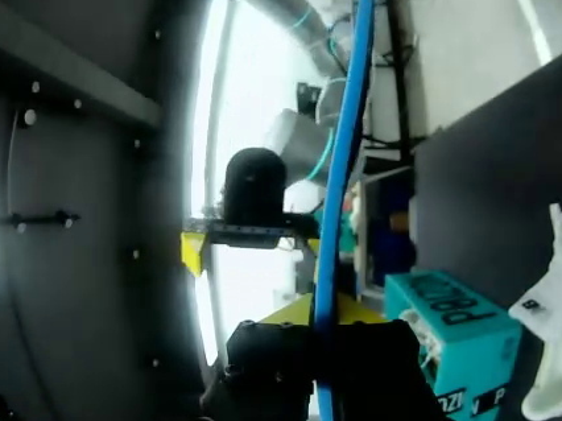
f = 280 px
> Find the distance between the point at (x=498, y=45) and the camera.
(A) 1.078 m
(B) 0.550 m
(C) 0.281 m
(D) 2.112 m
(A)
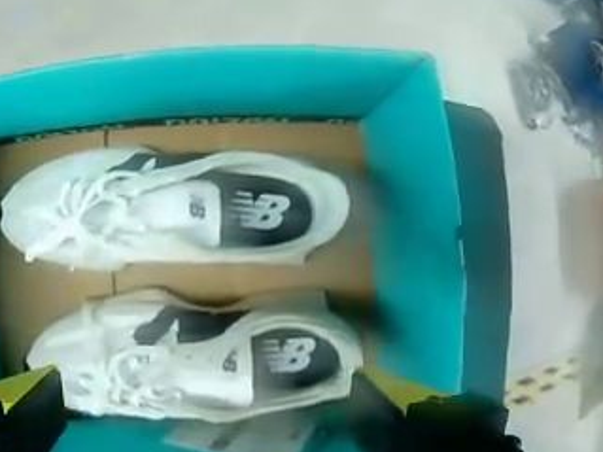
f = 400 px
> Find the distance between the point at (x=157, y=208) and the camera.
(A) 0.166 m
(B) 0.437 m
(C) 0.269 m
(C)
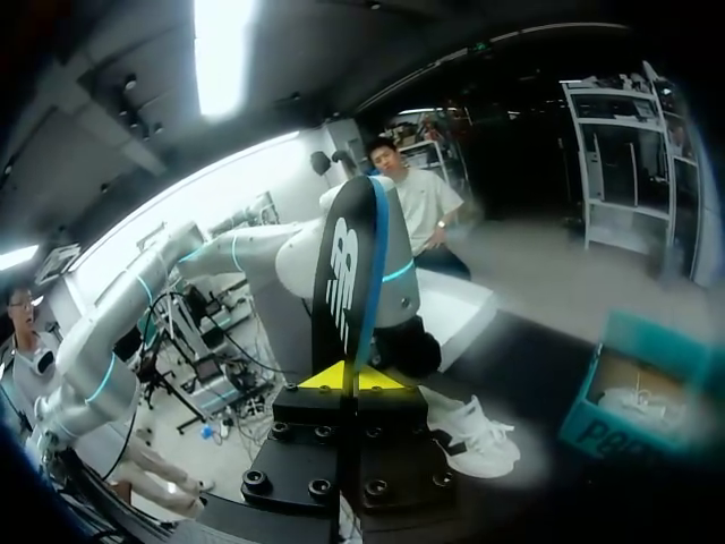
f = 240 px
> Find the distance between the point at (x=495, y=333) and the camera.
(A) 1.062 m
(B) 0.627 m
(B)
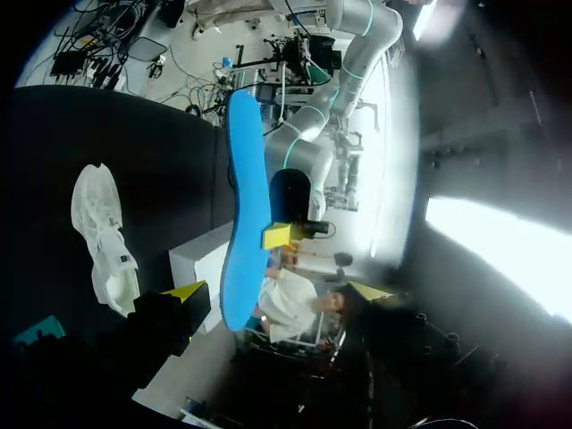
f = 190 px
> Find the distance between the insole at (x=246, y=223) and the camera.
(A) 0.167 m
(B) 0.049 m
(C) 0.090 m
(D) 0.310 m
(A)
